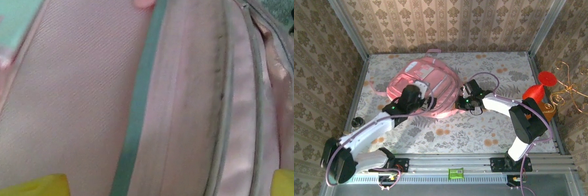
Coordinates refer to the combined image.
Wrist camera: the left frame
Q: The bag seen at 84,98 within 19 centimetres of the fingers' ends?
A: Yes.
